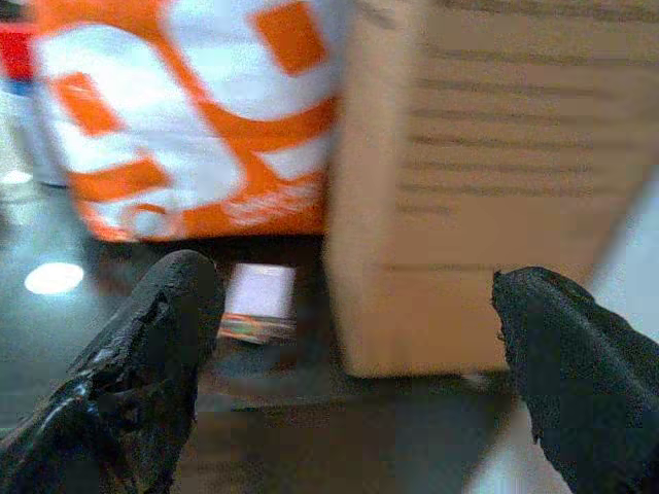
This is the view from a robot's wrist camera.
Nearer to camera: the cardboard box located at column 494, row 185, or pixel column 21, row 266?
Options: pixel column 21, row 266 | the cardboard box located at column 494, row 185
the cardboard box located at column 494, row 185

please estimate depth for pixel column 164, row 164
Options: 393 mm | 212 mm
393 mm

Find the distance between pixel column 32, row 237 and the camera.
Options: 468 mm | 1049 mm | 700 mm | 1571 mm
468 mm

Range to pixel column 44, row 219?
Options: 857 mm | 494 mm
494 mm

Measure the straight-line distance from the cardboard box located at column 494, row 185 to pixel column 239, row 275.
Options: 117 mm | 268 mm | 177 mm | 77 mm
268 mm

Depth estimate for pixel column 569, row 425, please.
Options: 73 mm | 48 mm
73 mm

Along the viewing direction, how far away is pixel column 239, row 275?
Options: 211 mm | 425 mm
425 mm

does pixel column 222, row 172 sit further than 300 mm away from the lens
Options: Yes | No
Yes

